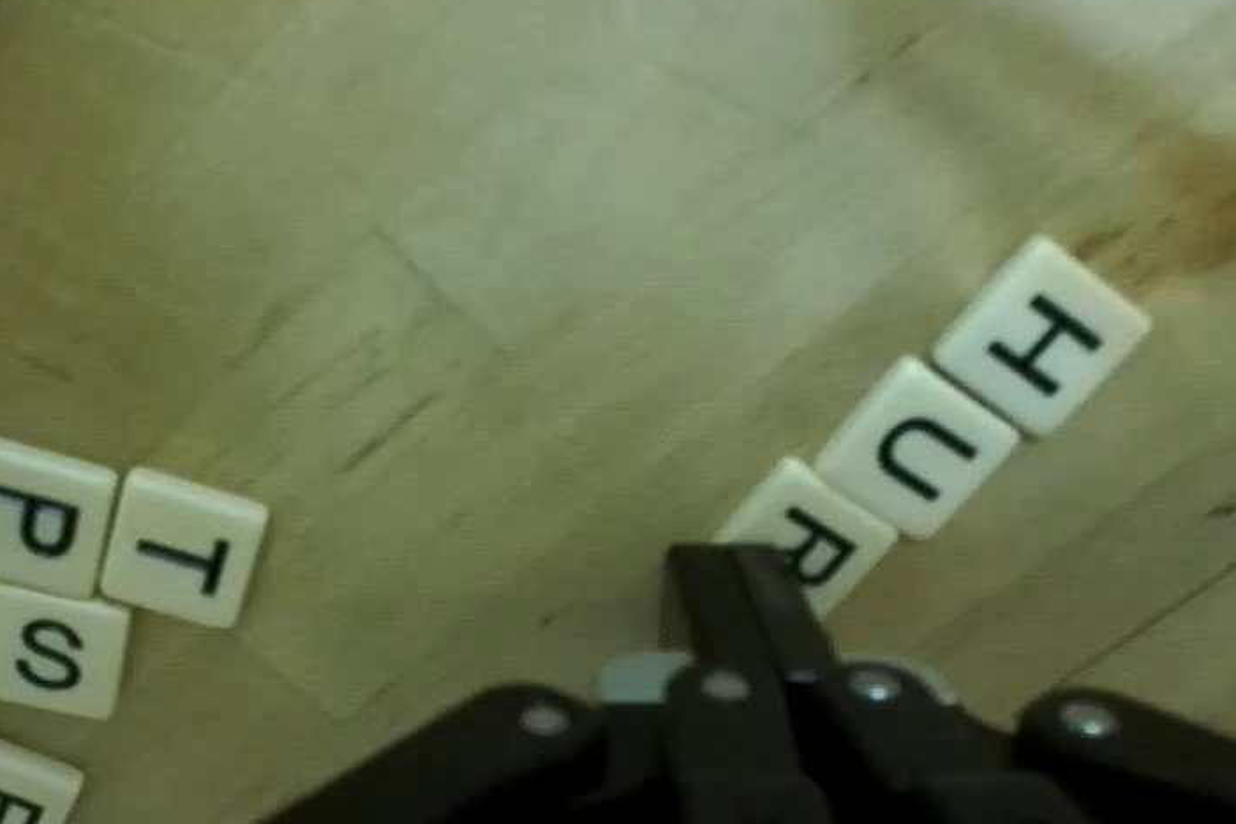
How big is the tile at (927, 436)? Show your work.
Physical size ≈ 1.8 cm
Endpoints: (870, 509), (962, 393)
Size in the image = √((962 - 870)² + (509 - 393)²) = 148 px
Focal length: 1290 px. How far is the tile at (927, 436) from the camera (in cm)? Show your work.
Depth = focal length × physical size / size in the image = 1290 × 1.8 / 148 = 15.7 cm
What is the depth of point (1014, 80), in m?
0.145
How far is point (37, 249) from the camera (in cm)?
15.4
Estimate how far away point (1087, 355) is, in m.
0.157
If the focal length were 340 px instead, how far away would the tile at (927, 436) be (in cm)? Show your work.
Depth = focal length × physical size / size in the image = 340 × 1.8 / 148 = 4.1 cm
